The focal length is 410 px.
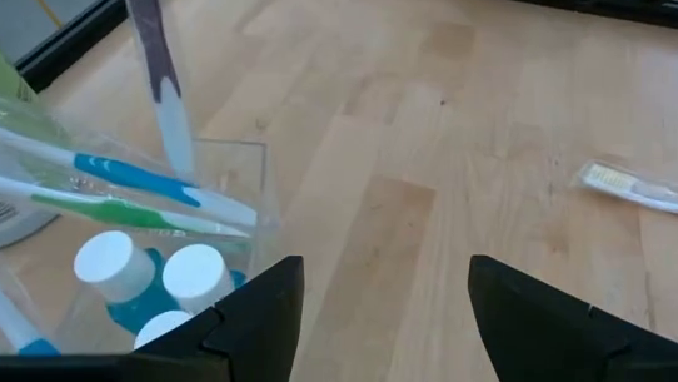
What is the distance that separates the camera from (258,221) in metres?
0.275

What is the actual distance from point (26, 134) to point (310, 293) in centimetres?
15.9

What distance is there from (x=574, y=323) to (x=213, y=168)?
27.5 cm

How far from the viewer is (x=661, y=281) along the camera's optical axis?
245 mm

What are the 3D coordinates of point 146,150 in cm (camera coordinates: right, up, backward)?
(-14.8, 3.1, -31.4)

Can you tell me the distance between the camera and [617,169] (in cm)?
29.7

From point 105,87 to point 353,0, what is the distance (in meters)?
0.261

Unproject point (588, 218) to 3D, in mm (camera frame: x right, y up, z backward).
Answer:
(171, -19, -273)

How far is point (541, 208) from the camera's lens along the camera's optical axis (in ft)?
0.913

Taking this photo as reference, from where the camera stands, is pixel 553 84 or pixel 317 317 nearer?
pixel 317 317

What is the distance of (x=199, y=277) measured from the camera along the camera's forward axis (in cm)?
14.8

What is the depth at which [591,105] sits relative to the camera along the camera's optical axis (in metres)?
0.339

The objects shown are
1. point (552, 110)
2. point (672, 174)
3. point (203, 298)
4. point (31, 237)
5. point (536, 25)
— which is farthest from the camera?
point (536, 25)

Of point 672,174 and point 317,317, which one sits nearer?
point 317,317

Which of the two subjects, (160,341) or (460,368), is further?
(460,368)

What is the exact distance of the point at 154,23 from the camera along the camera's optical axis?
0.527 feet

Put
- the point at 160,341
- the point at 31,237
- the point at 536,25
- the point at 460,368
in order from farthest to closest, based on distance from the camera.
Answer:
the point at 536,25 > the point at 31,237 > the point at 460,368 > the point at 160,341

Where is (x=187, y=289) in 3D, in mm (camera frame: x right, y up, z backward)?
(-54, -35, -145)

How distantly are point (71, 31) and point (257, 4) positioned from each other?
17.7cm

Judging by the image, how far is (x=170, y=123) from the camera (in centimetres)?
19.0

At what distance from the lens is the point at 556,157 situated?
0.306 m

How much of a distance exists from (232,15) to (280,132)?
17.7cm

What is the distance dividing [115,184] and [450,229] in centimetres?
19.7
